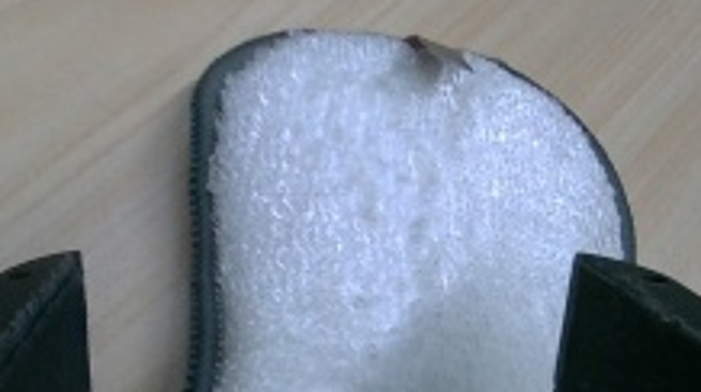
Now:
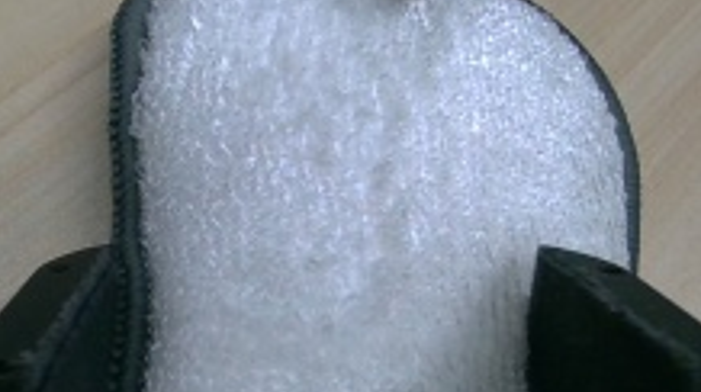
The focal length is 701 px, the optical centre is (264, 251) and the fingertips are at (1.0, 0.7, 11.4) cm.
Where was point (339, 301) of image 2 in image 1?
[382, 334]
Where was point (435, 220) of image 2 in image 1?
[462, 268]
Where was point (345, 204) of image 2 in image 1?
[387, 253]
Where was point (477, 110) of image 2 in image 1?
[496, 178]
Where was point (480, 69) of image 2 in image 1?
[499, 143]
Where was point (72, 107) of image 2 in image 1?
[140, 148]
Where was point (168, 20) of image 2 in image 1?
[240, 96]
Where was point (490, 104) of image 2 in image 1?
[507, 173]
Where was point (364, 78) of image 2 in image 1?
[402, 149]
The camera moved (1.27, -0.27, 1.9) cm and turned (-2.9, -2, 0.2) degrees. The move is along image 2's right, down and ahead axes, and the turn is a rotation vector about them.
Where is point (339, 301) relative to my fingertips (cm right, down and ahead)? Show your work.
Same point in image 1: (382, 334)
Lens distortion: small
Corrected for the turn = (382, 334) rotated by (2.9, 2, -0.2) degrees = (407, 298)
Shift in x = 407 - 339 = 68 px
Pixels from centre = 407 - 264 = 143 px
Depth = (focal length * move right - pixels from centre * move ahead) / shift = (701 * 1.27 - 143 * 1.9) / 68 = (890.27 - 271.7) / 68 = 618.57 / 68 = 9.1 cm
Right of the camera = (x - centre x) * depth / focal length = (339 - 264) * 9.1 / 701 = 1.0 cm
Down from the camera = (y - centre y) * depth / focal length = (301 - 251) * 9.1 / 701 = 0.6 cm
From the fingertips = (right, down, depth) - fingertips = (1.0, 0.6, 9.1) - (1.0, 0.7, 11.4) = (0.0, -0.1, -2.3) cm
Is that point where the fingertips would close? yes
